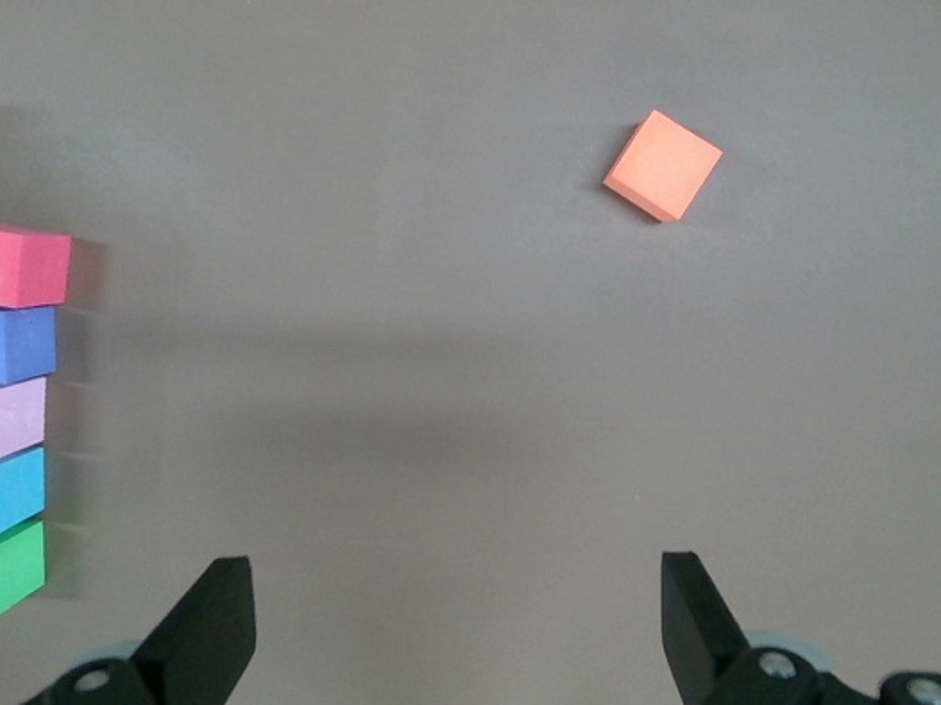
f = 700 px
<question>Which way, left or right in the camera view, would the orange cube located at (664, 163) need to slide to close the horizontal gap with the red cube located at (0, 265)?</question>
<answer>left</answer>
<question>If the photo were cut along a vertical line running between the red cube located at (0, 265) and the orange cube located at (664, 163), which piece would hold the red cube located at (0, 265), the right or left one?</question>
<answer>left</answer>
